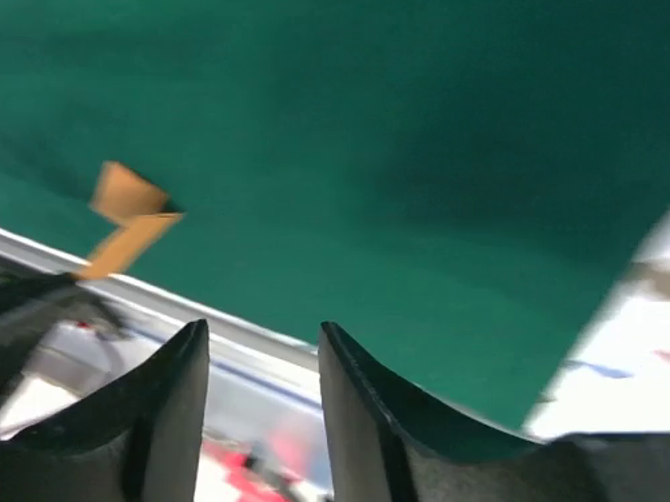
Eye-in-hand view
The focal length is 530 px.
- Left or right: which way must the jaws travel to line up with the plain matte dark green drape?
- Right.
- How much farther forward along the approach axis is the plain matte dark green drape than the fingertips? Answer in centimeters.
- 2.0 centimetres.
